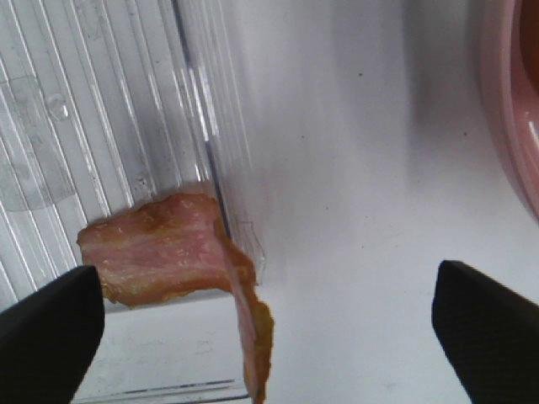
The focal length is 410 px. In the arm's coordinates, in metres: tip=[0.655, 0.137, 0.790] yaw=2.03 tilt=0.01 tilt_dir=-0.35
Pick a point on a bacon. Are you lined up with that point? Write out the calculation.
Bacon: at (162, 252)
Going straight down, the gripper lands at: (267, 292)
Offset right in the picture ≈ -0.044 m
Offset up in the picture ≈ -0.019 m, ignoring height (the point only appears above the landing spot because of the viewpoint)
Picture right, in the arm's axes = (cos(yaw), sin(yaw)) = (cos(2.03), sin(2.03)) = (-0.443, 0.896)
Picture up, in the arm's axes = (-sin(yaw), cos(yaw)) = (-0.896, -0.443)
Move = offset right × picture right + offset up × picture up = -0.044 × (-0.443, 0.896) + (-0.019) × (-0.896, -0.443) = (0.037, -0.031) m
New position = tip + move = (0.655, 0.137) + (0.037, -0.031) = (0.692, 0.106) m
Length of the move = √(0.037² + (-0.031)²) = 0.048 m
Lined up (within 0.02 m)? 0.048 ≥ 0.02, so no
